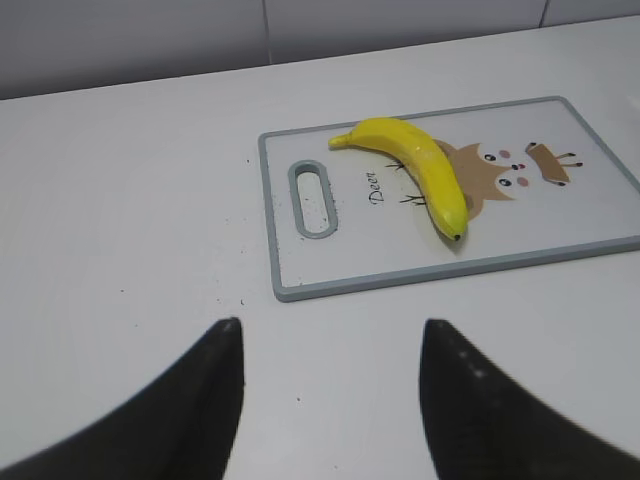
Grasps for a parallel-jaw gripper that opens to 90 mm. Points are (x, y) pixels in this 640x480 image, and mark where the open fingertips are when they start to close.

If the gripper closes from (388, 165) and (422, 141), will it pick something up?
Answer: Yes

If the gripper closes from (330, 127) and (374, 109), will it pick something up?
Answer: No

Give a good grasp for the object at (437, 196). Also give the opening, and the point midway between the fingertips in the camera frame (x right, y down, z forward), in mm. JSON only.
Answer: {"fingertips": [[405, 193], [458, 177]], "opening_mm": 58, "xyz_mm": [110, -37, 483]}

